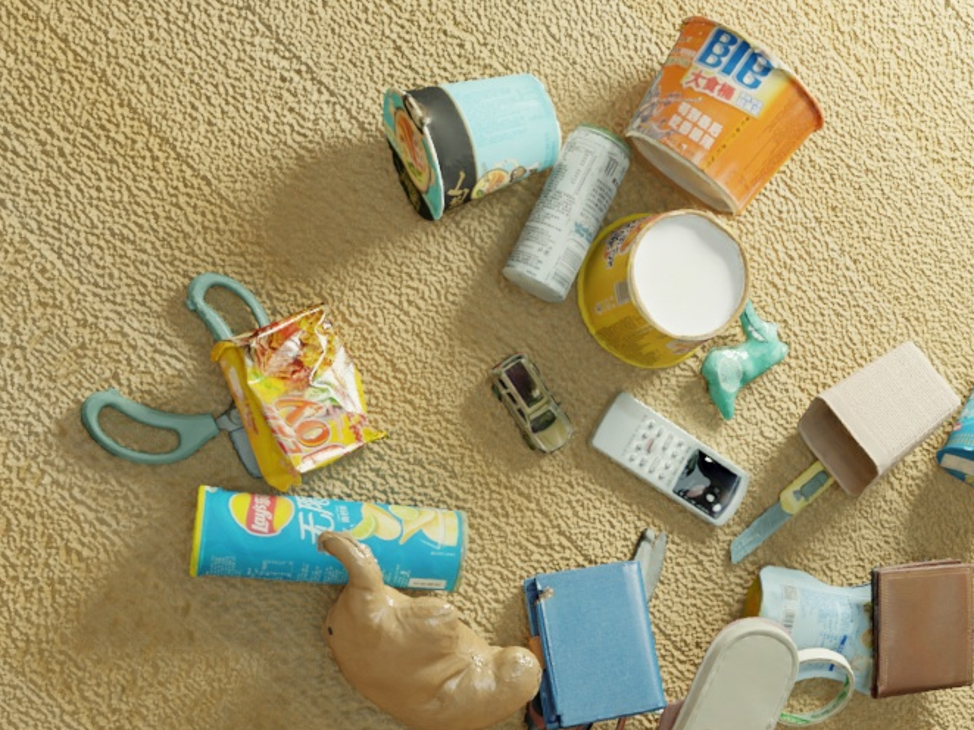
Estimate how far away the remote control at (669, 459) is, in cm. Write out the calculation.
Opposite edges: (604, 413), (740, 504)
Real size parallel to the image plane: about 14.6 cm
Size in pixels = sqrt((740 - 604)^2 + (504 - 413)^2) = 164 px
Focal length: about 1350 px
Depth = focal length * real size / size in pixels = 1350 * 14.6 / 164 = 120.2 cm
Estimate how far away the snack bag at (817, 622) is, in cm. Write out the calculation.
Opposite edges: (748, 591), (873, 676)
Real size parallel to the image plane: about 14.0 cm
Size in pixels = sqrt((873 - 748)^2 + (676 - 591)^2) = 151 px
Depth = focal length * real size / size in pixels = 1350 * 14.0 / 151 = 125.2 cm
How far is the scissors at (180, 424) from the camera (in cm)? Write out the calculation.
Opposite edges: (191, 281), (190, 456)
Real size parallel to the image plane: about 13.9 cm
Size in pixels = sqrt((191 - 190)^2 + (456 - 281)^2) = 175 px
Depth = focal length * real size / size in pixels = 1350 * 13.9 / 175 = 107.2 cm
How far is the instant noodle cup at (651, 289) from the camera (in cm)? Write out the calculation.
Opposite edges: (576, 289), (746, 289)
Real size parallel to the image plane: about 14.6 cm
Size in pixels = 746 - 576 = 170 px
Depth = focal length * real size / size in pixels = 1350 * 14.6 / 170 = 115.9 cm
